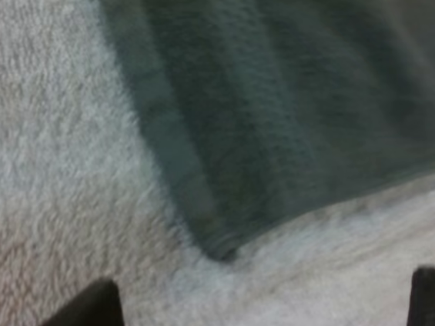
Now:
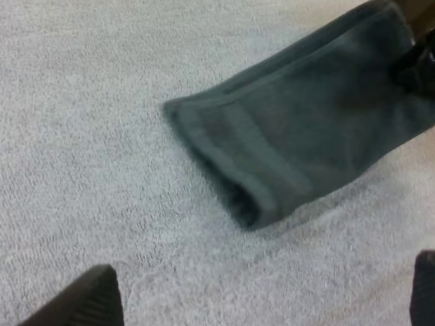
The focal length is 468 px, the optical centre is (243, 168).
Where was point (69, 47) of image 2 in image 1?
out of view
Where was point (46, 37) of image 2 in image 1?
out of view
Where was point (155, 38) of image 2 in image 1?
out of view
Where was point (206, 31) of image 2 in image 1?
out of view
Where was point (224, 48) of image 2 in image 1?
out of view
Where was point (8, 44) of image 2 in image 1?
out of view
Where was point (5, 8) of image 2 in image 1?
out of view
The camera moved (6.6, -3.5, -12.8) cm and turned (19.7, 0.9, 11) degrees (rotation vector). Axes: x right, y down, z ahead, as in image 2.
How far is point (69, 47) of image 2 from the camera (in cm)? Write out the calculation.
In image 1: out of view, so can't triangulate
Depth by eye ≈ 41.2 cm
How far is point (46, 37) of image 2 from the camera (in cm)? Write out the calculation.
In image 1: out of view, so can't triangulate
Depth by eye ≈ 40.6 cm
